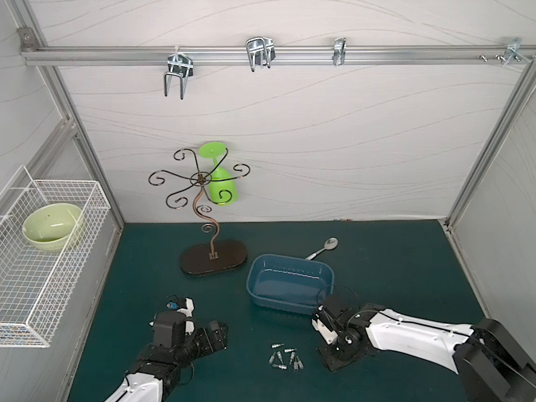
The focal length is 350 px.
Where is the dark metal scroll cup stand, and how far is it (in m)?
(200, 262), 1.093 m
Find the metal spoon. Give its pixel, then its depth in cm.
(331, 243), 116.3 cm
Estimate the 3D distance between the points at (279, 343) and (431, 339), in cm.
46.9
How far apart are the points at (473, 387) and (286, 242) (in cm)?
76.1
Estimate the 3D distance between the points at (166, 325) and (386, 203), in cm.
87.8
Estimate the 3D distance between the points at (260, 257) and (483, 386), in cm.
69.5
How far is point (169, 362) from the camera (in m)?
0.68
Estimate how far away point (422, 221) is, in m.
1.26
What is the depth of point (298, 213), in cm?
123.3
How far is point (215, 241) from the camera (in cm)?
106.7
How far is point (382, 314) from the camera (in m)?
0.62
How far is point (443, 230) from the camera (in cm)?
122.6
